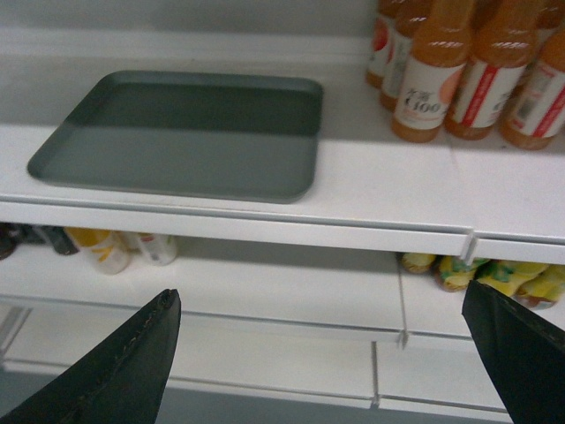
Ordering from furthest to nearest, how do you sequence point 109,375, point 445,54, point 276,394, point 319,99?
point 276,394 → point 319,99 → point 445,54 → point 109,375

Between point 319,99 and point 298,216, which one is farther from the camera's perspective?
point 319,99

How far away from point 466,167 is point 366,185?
130 mm

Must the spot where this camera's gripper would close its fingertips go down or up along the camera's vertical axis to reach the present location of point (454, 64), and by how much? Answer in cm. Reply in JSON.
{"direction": "up", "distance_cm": 18.7}

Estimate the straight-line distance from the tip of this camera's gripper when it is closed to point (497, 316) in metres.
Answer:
0.04

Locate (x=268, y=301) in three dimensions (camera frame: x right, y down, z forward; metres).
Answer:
(-0.034, 0.149, 0.633)

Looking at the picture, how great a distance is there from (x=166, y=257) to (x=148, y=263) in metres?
0.04

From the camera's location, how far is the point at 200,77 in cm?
56.0

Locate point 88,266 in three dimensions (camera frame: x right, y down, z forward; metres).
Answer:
(-0.386, 0.094, 0.685)

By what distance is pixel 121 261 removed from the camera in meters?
0.67

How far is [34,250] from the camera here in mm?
705

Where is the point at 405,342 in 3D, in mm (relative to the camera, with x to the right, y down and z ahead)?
(204, 215, 611)

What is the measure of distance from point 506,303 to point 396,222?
0.30 m

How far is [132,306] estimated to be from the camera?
2.055 ft

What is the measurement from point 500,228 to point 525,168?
11.1 cm

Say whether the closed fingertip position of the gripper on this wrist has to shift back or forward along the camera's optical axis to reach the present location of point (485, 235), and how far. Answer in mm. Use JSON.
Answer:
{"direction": "forward", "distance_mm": 268}

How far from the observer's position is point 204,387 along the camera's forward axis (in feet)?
2.69

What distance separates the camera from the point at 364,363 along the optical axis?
0.81 meters

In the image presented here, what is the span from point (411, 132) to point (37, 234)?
71.2cm

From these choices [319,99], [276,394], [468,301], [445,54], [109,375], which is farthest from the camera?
[276,394]

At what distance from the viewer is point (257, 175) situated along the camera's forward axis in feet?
1.37

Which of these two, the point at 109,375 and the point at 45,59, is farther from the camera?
the point at 45,59

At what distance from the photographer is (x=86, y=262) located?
0.69 metres

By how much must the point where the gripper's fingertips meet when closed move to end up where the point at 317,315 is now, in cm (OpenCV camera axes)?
(4.3, 14.8, 51.7)

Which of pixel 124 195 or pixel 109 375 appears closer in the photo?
pixel 109 375

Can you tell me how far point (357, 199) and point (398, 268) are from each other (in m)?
0.33

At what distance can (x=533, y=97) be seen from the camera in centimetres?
40.8
